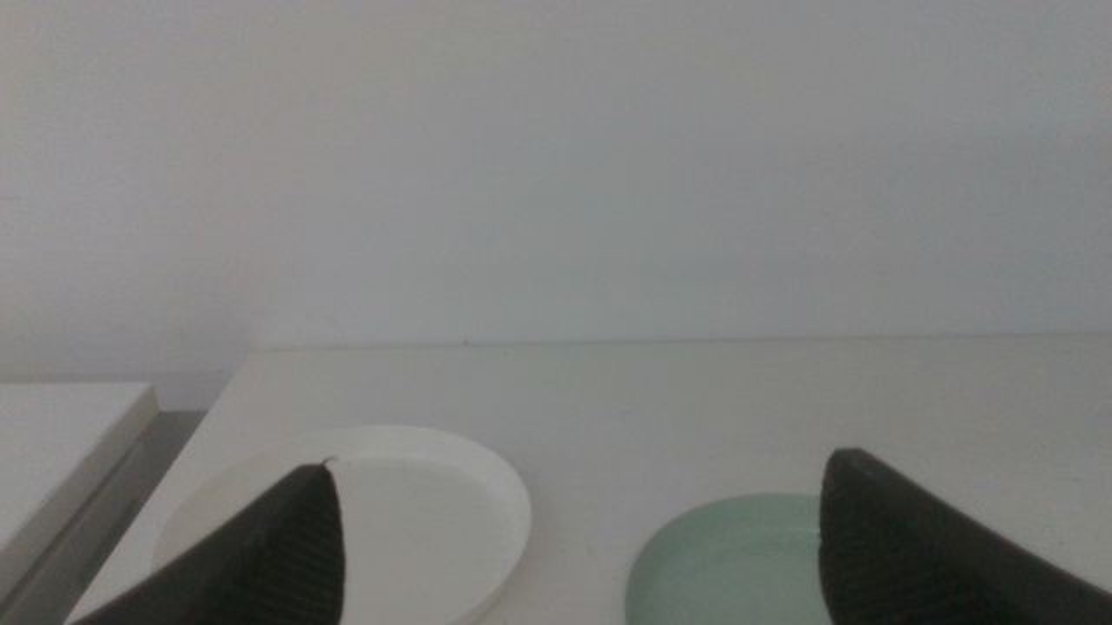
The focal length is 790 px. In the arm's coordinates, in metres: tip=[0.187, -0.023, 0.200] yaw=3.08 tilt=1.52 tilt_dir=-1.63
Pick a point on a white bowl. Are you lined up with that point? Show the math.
White bowl: at (417, 519)
Going straight down, the gripper lands: below the image
Error right in the image ≈ -0.074 m
Error up in the image ≈ 0.268 m
Image right, in the arm's axes = (cos(yaw), sin(yaw)) = (cos(3.08), sin(3.08)) = (-0.998, 0.062)
Image up, in the arm's axes = (-sin(yaw), cos(yaw)) = (-0.062, -0.998)
Move = error right × image right + error up × image up = -0.074 × (-0.998, 0.062) + 0.268 × (-0.062, -0.998) = (0.057, -0.272) m
New position = tip + move = (0.187, -0.023) + (0.057, -0.272) = (0.244, -0.295) m
Distance to move = √(0.057² + (-0.272)²) = 0.278 m
Lined up (within 0.02 m)? 0.278 ≥ 0.02, so no
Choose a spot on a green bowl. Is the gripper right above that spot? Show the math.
Green bowl: at (730, 556)
Going straight down, the gripper lands: below the image
Error right in the image ≈ 0.099 m
Error up in the image ≈ 0.238 m
Image right, in the arm's axes = (cos(yaw), sin(yaw)) = (cos(3.08), sin(3.08)) = (-0.998, 0.062)
Image up, in the arm's axes = (-sin(yaw), cos(yaw)) = (-0.062, -0.998)
Move = error right × image right + error up × image up = 0.099 × (-0.998, 0.062) + 0.238 × (-0.062, -0.998) = (-0.114, -0.231) m
New position = tip + move = (0.187, -0.023) + (-0.114, -0.231) = (0.073, -0.254) m
Distance to move = √((-0.114)² + (-0.231)²) = 0.258 m
Lined up (within 0.02 m)? 0.258 ≥ 0.02, so no
